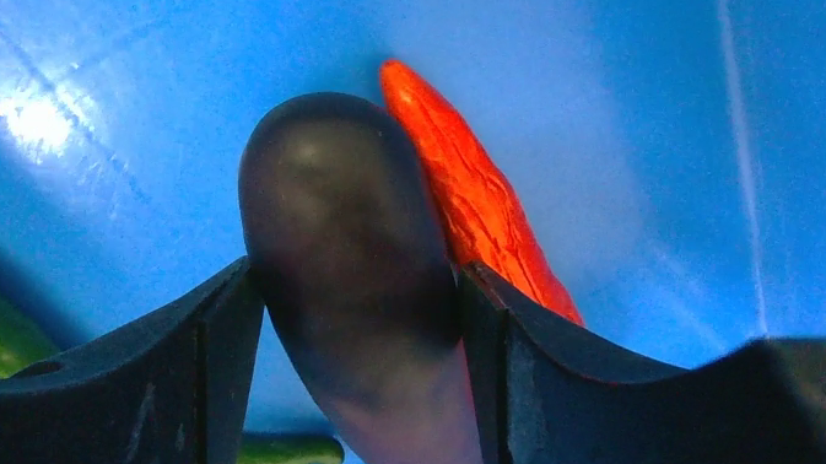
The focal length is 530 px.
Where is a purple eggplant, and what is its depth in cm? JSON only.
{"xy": [340, 222], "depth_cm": 11.4}
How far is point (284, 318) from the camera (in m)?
0.13
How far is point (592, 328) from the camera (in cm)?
20.3
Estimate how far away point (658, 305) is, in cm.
20.4
